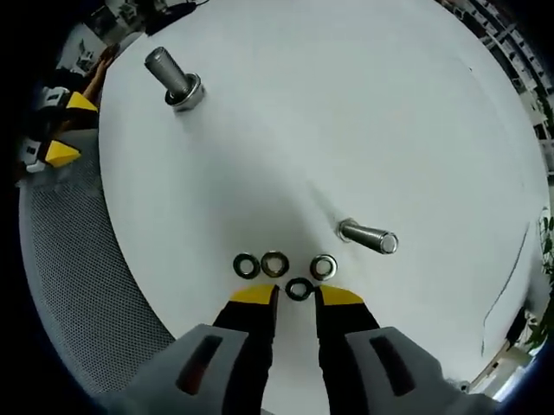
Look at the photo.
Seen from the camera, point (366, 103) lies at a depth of 127 millimeters.
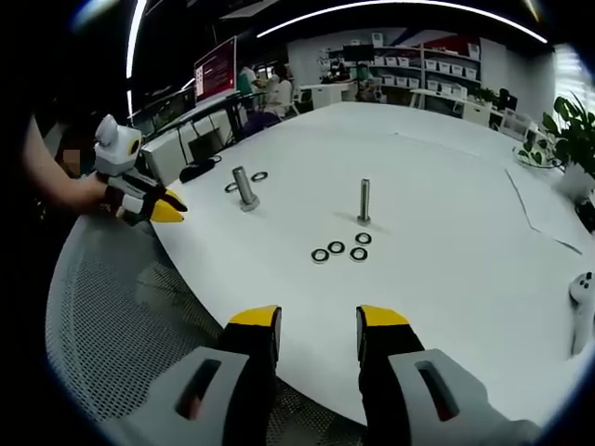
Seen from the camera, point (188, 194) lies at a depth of 393 millimeters.
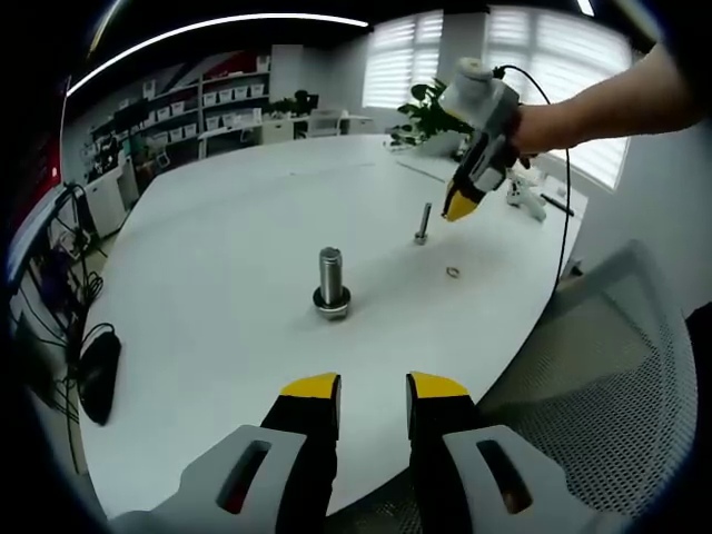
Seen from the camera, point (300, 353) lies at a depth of 190 millimeters.
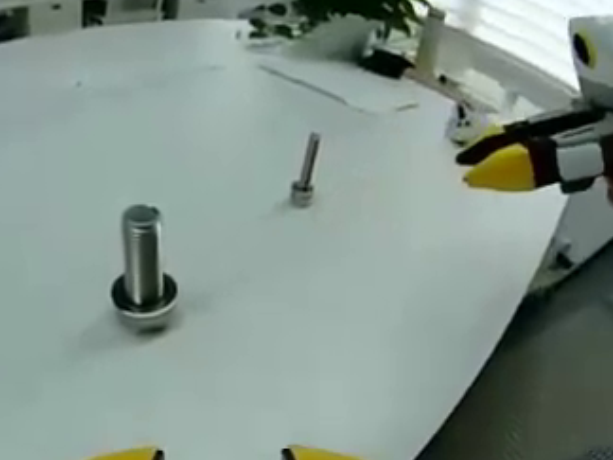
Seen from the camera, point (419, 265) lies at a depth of 312 millimeters.
